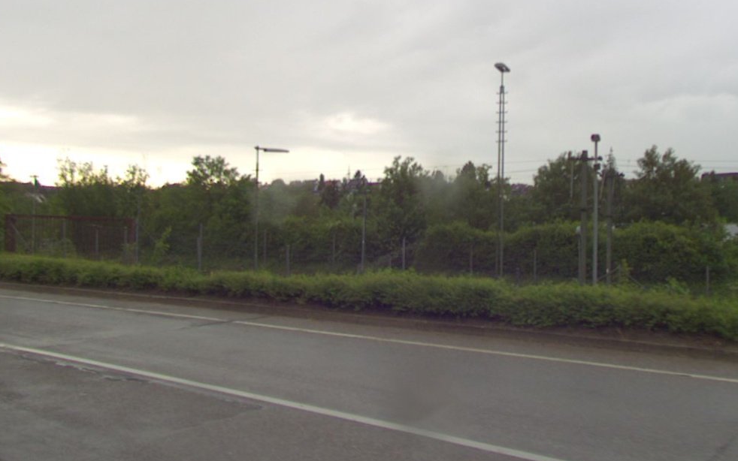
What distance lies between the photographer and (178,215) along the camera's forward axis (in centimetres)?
7894

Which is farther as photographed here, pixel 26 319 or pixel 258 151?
pixel 258 151

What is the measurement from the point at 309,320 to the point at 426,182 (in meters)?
61.7

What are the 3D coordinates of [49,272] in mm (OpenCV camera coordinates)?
(-7527, 958, 17959)

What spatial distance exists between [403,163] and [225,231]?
61.3 feet

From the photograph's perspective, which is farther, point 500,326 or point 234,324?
point 234,324

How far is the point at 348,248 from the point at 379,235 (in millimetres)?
3061

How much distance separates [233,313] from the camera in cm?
1296

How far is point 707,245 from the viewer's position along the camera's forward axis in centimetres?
5054

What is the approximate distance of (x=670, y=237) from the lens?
170 feet

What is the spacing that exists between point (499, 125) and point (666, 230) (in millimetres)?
19630

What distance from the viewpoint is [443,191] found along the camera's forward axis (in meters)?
67.2

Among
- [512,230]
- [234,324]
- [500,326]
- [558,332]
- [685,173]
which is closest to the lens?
[558,332]

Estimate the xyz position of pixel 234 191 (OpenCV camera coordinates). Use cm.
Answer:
(-1337, -380, 7530)

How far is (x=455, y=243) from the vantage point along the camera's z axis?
60.5 meters

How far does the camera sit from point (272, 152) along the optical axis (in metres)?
30.2

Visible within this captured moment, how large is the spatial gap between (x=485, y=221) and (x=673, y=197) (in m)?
16.1

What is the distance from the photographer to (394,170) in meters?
73.8

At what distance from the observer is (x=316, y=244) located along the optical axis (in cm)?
6827

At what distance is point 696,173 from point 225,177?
4650 centimetres

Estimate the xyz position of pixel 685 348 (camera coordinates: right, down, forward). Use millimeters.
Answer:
(3559, 1284, 8335)

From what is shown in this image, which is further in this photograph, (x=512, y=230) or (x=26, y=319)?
(x=512, y=230)

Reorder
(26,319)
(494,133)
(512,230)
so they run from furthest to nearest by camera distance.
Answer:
(512,230)
(494,133)
(26,319)
